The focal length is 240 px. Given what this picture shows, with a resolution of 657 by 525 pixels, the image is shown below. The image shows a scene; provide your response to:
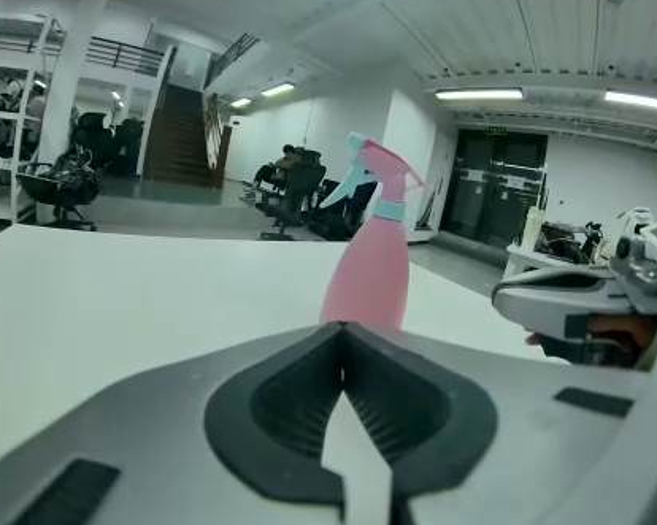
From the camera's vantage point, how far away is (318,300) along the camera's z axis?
35.2cm

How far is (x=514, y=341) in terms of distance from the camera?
318 mm

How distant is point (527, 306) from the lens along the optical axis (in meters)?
0.168

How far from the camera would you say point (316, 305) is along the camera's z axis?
1.117 feet

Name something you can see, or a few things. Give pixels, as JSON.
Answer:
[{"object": "bottle", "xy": [367, 264]}]

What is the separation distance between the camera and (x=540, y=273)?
18.5 cm
